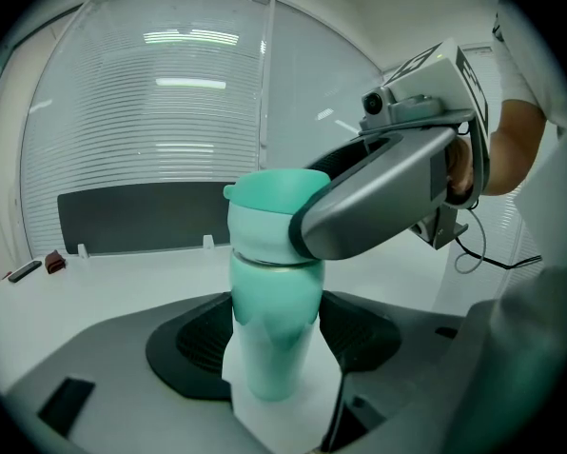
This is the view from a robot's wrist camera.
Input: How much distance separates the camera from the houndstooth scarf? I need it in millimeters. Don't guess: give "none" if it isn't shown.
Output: none
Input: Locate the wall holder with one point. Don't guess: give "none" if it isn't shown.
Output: none
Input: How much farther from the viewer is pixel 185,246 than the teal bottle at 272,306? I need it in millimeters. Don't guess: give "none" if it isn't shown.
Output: Approximately 407 mm.
